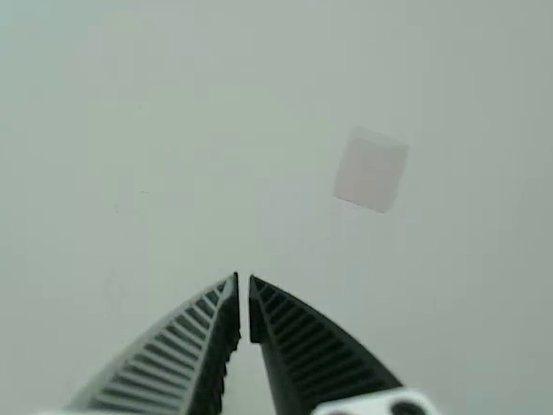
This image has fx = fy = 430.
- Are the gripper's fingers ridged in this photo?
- Yes, they are ridged.
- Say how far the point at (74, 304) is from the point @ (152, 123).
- 143mm
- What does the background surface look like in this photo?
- It is a plain, smooth, pale greenish-grey or whitish surface with a few faint marks.
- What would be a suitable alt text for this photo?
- A dark two-fingered gripper points toward a small pale pinkish square on a plain, light surface.
